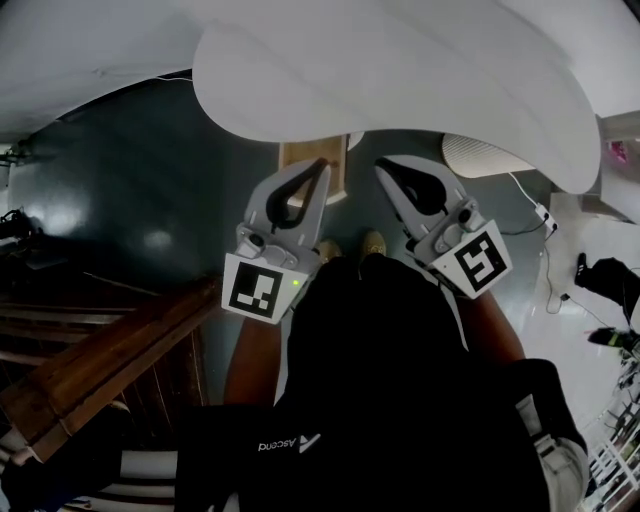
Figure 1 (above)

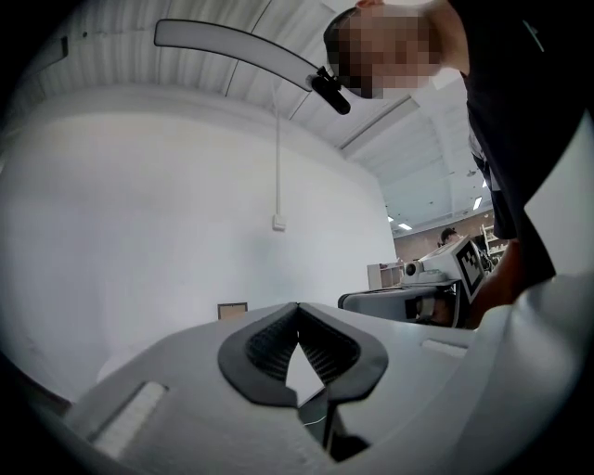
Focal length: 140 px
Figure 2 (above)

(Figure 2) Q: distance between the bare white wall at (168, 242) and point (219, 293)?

41.7 cm

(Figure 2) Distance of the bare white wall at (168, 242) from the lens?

63.2 cm

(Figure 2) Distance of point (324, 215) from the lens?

132.9 cm

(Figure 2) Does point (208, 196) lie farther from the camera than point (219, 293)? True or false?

true

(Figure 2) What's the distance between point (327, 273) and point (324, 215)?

54.5 cm

